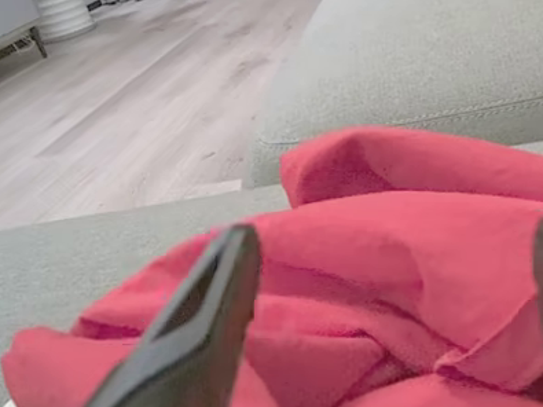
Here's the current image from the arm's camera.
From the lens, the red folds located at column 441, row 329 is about nineteen centimetres away.
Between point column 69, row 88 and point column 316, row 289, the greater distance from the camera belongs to point column 69, row 88.
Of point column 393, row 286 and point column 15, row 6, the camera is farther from point column 15, row 6.
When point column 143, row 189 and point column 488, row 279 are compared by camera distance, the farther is point column 143, row 189.
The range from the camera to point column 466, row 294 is eighteen centimetres.
